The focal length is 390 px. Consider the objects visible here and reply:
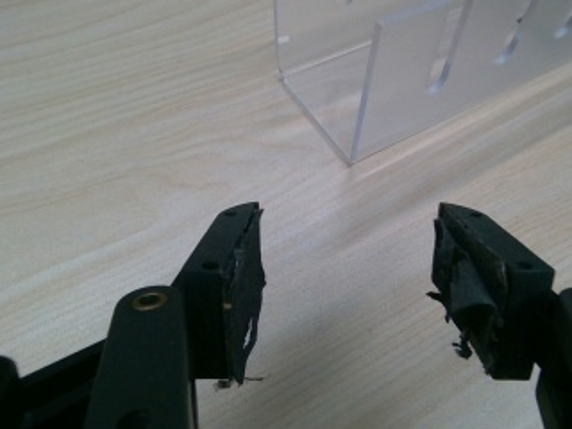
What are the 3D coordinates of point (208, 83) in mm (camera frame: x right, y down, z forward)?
(-42, -72, 216)

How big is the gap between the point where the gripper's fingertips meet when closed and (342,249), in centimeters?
5.1

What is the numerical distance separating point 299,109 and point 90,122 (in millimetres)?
106

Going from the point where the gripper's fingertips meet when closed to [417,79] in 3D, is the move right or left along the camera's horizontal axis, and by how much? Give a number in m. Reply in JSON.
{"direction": "right", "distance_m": 0.033}

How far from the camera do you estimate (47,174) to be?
0.616 ft

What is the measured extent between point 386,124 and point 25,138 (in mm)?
174

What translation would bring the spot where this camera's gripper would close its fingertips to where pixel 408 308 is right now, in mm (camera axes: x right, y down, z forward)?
(30, 30, 38)

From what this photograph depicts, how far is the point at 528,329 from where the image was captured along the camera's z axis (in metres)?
0.071

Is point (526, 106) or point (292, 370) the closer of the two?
point (292, 370)

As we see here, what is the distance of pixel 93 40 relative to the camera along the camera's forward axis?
238 mm

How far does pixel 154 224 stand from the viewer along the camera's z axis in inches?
6.79

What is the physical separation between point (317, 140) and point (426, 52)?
0.069 m

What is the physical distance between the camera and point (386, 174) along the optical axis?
0.179 m

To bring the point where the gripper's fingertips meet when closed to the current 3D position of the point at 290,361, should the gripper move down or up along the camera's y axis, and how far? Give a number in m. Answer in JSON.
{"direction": "down", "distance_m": 0.047}

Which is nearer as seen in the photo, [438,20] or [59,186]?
[438,20]

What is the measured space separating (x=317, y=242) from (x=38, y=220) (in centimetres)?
12.0

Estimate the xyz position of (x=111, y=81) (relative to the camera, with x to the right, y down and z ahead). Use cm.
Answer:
(-9.5, -7.3, 21.9)

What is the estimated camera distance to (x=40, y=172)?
0.618ft

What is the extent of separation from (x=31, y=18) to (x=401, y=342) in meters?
0.282

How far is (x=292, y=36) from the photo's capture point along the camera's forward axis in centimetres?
18.8

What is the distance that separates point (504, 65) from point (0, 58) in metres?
0.272

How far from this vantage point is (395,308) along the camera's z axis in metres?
0.150

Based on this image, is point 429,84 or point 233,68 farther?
point 233,68

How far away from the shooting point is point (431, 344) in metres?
0.143

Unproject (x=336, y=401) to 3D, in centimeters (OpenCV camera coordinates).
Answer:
(1.8, 6.6, 13.6)
